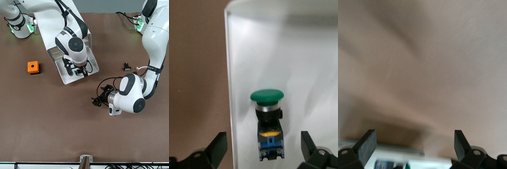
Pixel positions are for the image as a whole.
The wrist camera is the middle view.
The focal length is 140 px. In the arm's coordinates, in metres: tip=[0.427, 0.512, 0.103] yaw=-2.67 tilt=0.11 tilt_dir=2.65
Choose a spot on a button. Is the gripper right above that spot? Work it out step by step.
Button: pixel (267, 119)
Going straight down, the gripper lands at: (263, 117)
Offset right in the picture ~ 0.006 m
Offset up in the picture ~ -0.003 m
Picture right, in the arm's axes = (cos(yaw), sin(yaw)) = (cos(-2.67), sin(-2.67)) = (-0.891, -0.454)
Picture up, in the arm's axes = (-sin(yaw), cos(yaw)) = (0.454, -0.891)
Move = offset right * picture right + offset up * picture up = 0.006 * (-0.891, -0.454) + (-0.003) * (0.454, -0.891) = (-0.007, 0.000) m
Target = tip + move = (0.427, 0.512) + (-0.007, 0.000) = (0.420, 0.512) m
Length of the move = sqrt((-0.007)**2 + 0.000**2) = 0.007 m
Lined up (within 0.02 m)? 0.007 < 0.02, so yes
